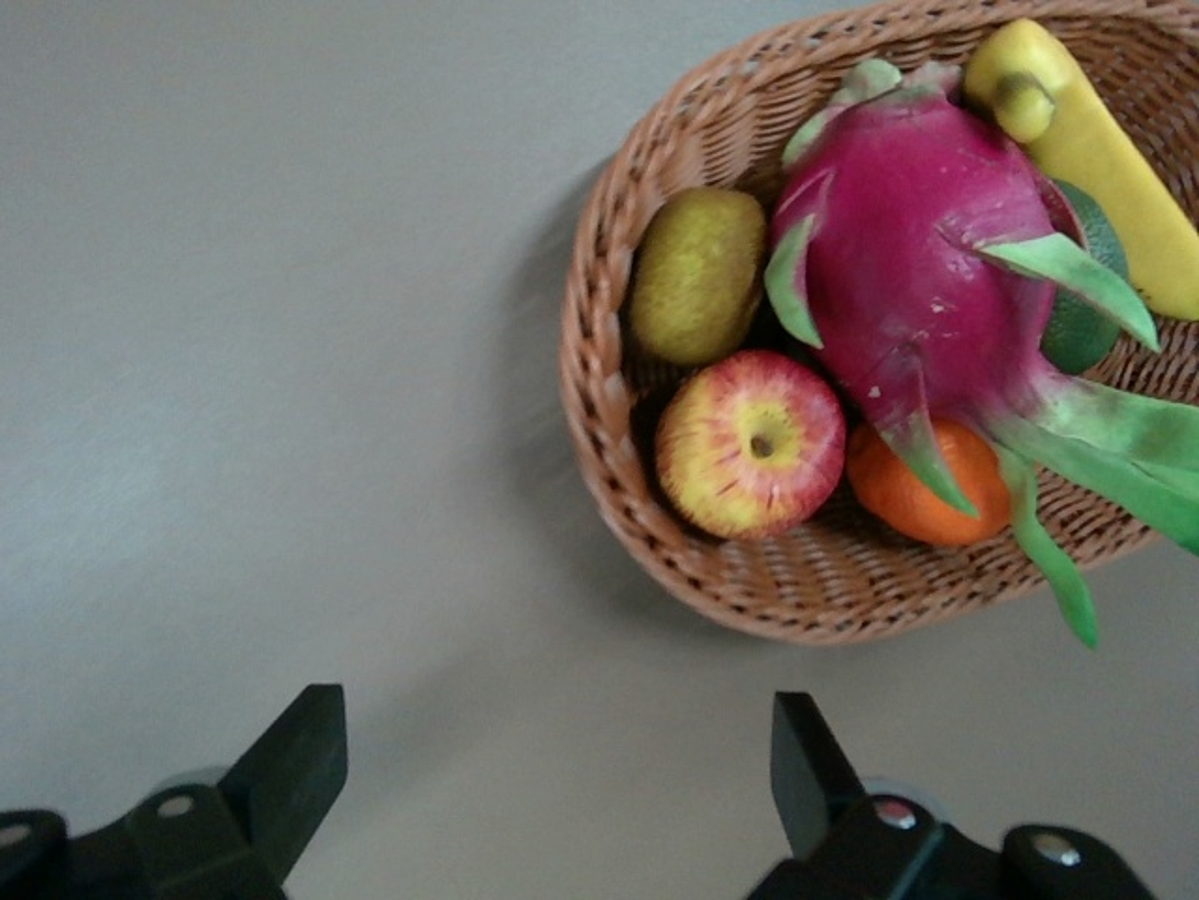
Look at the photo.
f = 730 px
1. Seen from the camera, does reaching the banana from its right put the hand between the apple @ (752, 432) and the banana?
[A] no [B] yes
A
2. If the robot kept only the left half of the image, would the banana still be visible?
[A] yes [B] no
B
